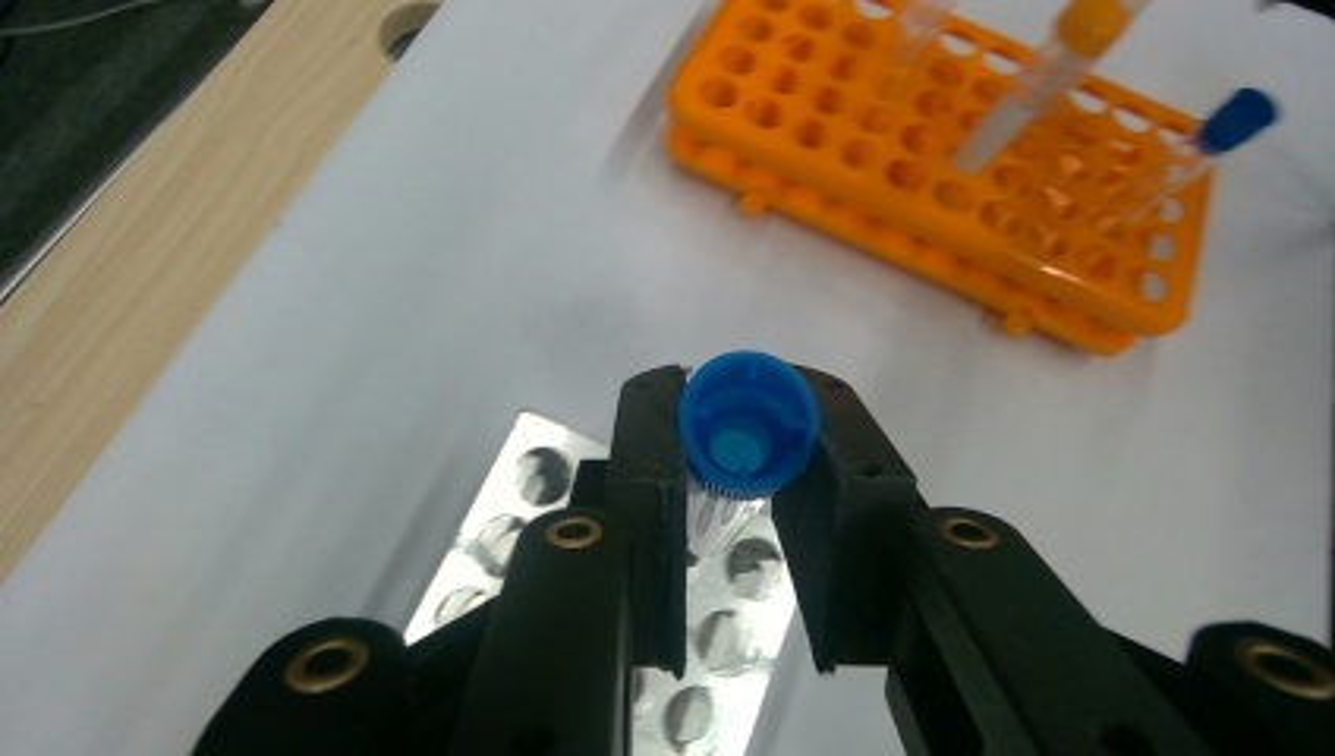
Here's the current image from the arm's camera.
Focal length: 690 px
<question>Jaw opening for the blue cap near x=747, y=414?</question>
<answer>0.019 meters.</answer>
<question>which one closer to camera, the blue cap near x=747, y=414 or the orange rack?
[a] the blue cap
[b] the orange rack</question>
<answer>[a] the blue cap</answer>
<question>How long would a straight line from the orange rack near x=826, y=149 to the blue cap near x=747, y=414 be?
[a] 0.122 meters
[b] 0.232 meters</question>
<answer>[b] 0.232 meters</answer>
